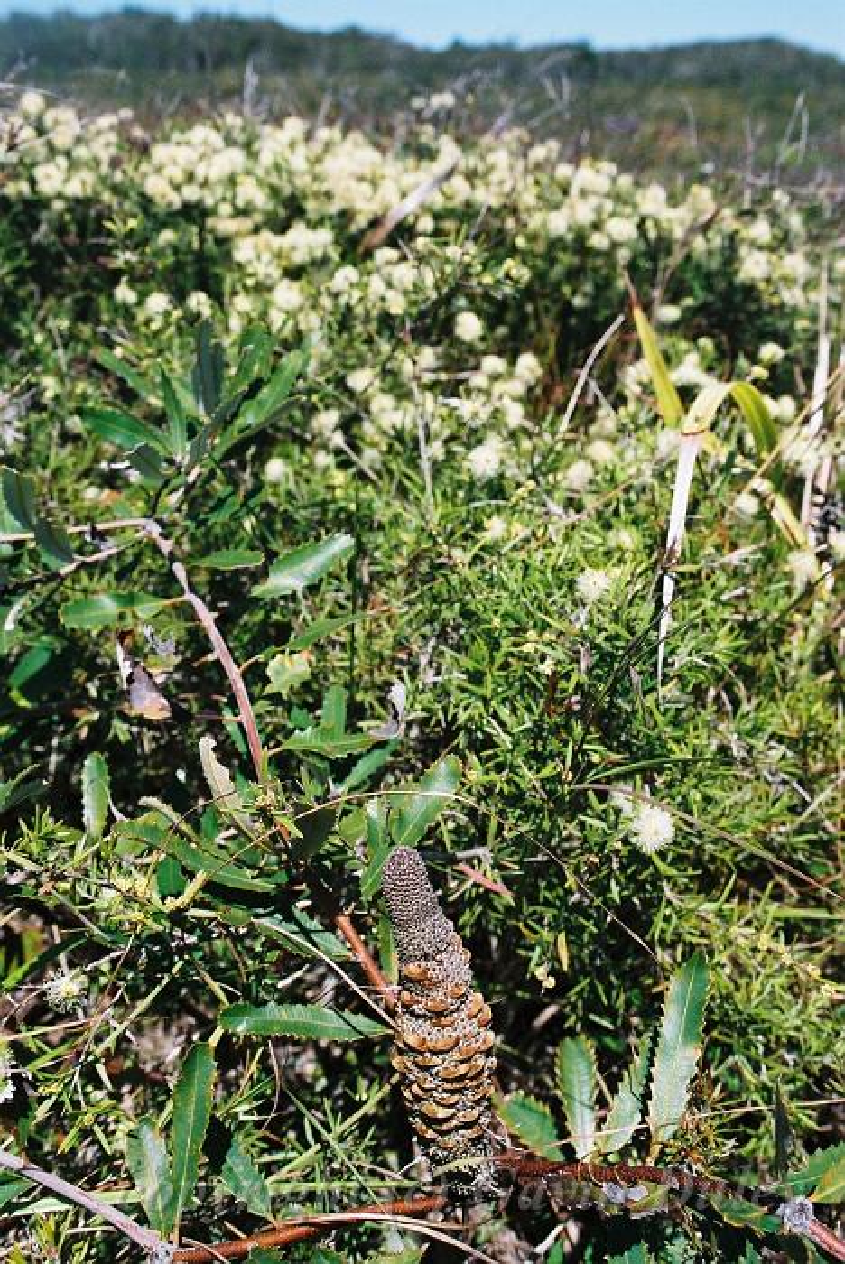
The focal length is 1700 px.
From the lens, the green leaf seen at (677, 1048) is about 26.4 inches away.
As for the spot at pixel (607, 862) and the twig seen at (304, 1230), the farther away is the spot at pixel (607, 862).
Seen from the camera, of the banksia cone seen at (439, 1028) and the spot at pixel (412, 596) the further one is the spot at pixel (412, 596).
The spot at pixel (430, 723) has a depth from the camera of 32.8 inches.
The spot at pixel (547, 1022) is at a depth of 33.8 inches.
The Euclidean distance from the banksia cone seen at (439, 1028) to the green leaf seen at (677, 1048) measures 3.9 inches.
